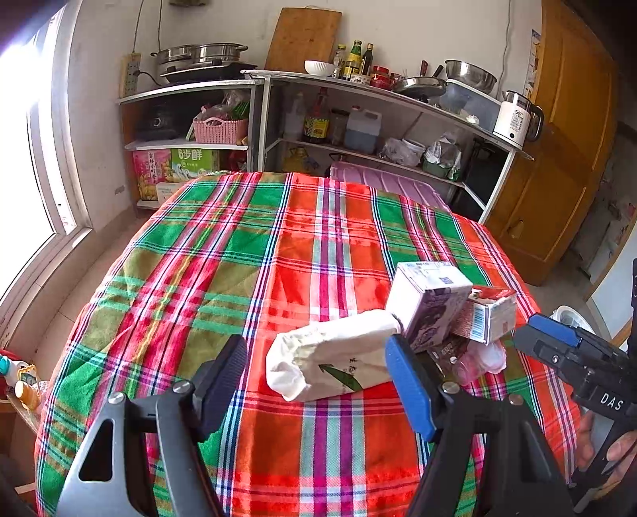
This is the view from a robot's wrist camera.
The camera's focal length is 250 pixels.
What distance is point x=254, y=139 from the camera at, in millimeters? About 797 mm.
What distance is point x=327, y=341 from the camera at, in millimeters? About 144 mm.
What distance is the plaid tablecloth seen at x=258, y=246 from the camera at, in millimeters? About 260 mm.
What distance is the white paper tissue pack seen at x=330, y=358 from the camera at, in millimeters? About 150 mm.
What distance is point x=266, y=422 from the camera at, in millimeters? About 136 mm.
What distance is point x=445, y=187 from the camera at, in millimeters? About 1184 mm.
